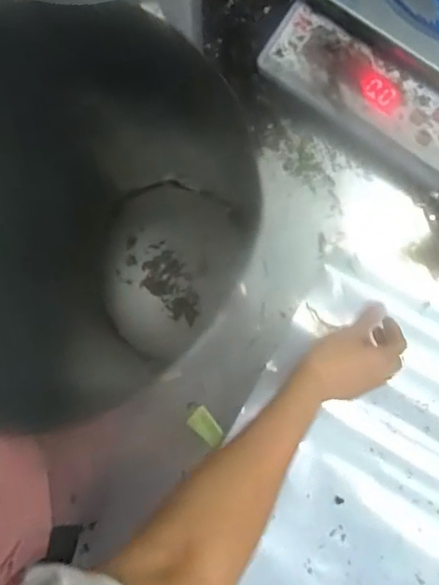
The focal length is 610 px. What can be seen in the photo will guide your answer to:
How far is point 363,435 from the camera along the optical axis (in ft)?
2.336

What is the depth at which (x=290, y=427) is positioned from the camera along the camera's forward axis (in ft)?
1.839

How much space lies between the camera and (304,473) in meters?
0.718

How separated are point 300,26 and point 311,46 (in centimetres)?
2.7

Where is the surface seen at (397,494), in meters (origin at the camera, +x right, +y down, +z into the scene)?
(0.205, 0.223, 0.714)

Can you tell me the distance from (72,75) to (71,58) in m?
0.016

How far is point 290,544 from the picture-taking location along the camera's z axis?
721 mm

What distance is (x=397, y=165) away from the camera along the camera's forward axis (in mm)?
711

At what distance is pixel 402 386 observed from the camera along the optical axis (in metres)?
0.713

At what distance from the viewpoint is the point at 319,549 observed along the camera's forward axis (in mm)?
720

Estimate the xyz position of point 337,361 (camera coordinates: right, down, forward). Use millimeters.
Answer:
(120, 65, 610)

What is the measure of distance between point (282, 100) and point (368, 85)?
10.8 cm

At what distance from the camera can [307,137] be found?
0.746 m

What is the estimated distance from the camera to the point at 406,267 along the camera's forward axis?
0.734 metres

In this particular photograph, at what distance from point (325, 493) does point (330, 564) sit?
75 millimetres

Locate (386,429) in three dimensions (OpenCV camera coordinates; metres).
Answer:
(0.194, 0.153, 0.713)
